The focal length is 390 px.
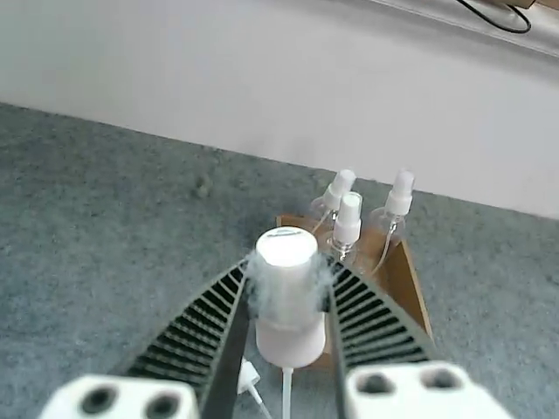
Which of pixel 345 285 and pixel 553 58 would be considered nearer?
pixel 345 285

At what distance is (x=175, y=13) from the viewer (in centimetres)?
41.9

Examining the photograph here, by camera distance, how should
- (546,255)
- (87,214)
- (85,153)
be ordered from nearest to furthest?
(87,214) < (85,153) < (546,255)

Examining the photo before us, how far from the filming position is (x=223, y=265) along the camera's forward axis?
417mm

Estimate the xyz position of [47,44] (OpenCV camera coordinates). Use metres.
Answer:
(-0.262, -0.187, 0.448)

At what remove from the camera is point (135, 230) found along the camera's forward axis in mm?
420

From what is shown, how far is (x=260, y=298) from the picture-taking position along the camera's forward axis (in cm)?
12.1

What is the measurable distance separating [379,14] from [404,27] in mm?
32

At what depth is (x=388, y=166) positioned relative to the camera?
560 millimetres

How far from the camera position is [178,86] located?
18.93 inches

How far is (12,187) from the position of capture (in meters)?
0.419

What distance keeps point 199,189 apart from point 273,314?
37.6 cm

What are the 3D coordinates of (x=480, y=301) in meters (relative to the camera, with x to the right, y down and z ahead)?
(0.240, 0.110, 0.470)

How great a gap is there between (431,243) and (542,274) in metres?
0.158

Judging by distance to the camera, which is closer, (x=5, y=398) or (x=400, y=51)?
(x=5, y=398)

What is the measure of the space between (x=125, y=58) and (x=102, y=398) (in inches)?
18.08

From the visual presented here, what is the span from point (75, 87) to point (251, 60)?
0.222 meters

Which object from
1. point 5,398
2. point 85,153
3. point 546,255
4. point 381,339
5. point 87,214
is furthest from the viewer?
point 546,255

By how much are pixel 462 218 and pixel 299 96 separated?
0.294 metres

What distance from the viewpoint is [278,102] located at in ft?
1.613

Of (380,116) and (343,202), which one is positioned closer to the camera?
(343,202)

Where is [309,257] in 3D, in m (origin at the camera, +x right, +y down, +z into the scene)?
(0.009, 0.014, 0.117)

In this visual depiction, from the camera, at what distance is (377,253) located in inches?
18.39
